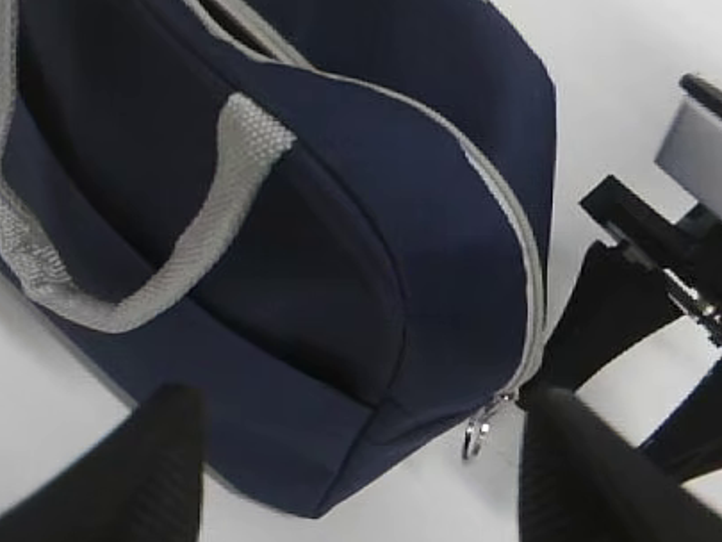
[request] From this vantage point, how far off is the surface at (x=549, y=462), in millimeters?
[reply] ~107 mm.
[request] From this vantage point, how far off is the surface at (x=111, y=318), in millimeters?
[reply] ~273 mm.
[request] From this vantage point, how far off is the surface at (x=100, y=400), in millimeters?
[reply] ~395 mm.
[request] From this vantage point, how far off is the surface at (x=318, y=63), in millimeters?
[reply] ~265 mm.
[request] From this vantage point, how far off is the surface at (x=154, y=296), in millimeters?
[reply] ~256 mm.
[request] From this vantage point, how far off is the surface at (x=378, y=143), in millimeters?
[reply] ~220 mm.
